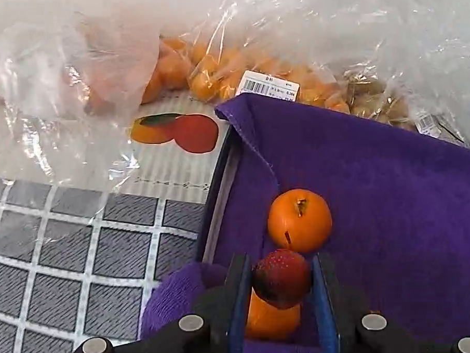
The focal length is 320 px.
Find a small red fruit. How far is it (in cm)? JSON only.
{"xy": [281, 280], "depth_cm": 10.9}
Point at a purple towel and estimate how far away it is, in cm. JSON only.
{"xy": [419, 208], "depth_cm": 26.6}
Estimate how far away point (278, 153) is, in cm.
26.8
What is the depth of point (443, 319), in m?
0.195
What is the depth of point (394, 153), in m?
0.289
